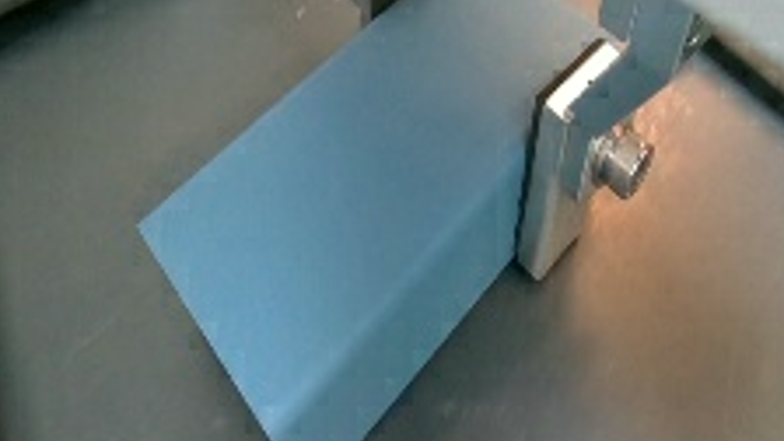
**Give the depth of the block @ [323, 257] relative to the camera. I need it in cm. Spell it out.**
Eleven centimetres.

